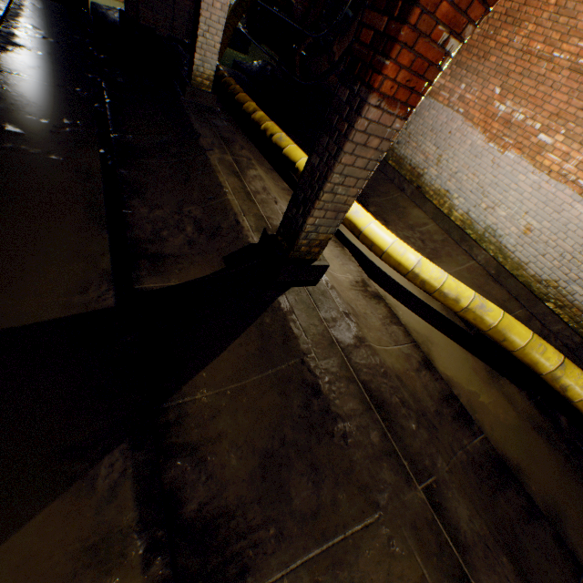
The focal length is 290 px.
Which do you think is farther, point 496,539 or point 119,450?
point 496,539

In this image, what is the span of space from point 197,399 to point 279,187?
13.9 ft

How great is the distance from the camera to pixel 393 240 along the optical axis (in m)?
4.59

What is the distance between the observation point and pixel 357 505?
6.70 ft

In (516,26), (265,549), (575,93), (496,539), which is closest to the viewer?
(265,549)

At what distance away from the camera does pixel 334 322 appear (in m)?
3.12

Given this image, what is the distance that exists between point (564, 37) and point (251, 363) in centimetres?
689

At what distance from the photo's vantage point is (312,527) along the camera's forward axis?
6.50 feet

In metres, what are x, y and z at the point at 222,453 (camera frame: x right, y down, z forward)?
(-0.51, 1.20, 2.17)

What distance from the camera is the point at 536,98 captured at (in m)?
5.17

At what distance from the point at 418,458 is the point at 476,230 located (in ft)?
17.9

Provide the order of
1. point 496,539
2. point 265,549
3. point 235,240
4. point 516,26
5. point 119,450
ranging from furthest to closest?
point 516,26 > point 235,240 > point 496,539 > point 119,450 > point 265,549

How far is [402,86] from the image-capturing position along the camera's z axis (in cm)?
213

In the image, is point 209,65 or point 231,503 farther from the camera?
point 209,65

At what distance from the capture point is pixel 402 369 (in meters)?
3.45

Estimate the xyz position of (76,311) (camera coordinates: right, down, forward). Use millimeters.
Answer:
(-1923, 184, 2613)

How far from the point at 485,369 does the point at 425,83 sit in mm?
4083

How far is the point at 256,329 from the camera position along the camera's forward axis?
2.86 metres

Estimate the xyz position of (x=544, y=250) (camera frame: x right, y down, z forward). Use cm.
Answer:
(457, -75, 527)

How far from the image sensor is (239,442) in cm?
224

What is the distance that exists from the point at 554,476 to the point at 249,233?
4.73 metres

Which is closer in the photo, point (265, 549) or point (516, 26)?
point (265, 549)

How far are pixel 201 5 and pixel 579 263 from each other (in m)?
7.78
